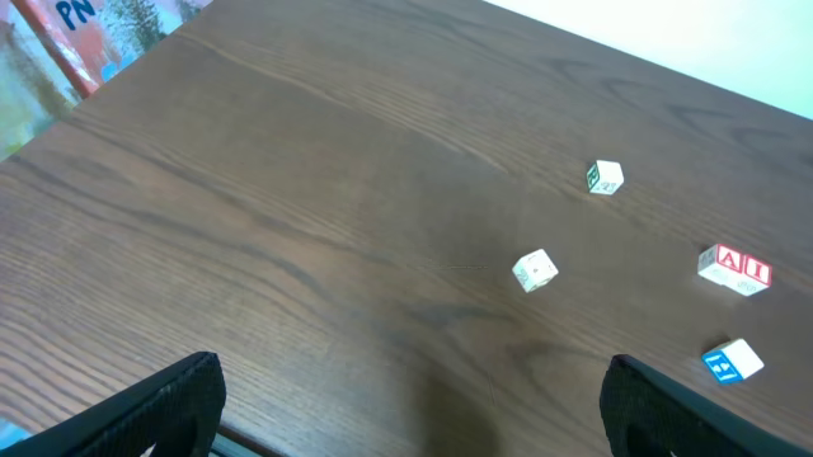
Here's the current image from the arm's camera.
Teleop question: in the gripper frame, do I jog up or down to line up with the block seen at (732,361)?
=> Go down.
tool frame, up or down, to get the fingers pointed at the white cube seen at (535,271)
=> It's down.
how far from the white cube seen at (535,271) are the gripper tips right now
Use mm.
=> Something like 356mm.
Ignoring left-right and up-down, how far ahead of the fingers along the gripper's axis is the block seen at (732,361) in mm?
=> Looks like 229mm.
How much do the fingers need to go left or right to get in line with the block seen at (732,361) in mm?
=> 313mm right or so.
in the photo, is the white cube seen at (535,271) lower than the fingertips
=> No.
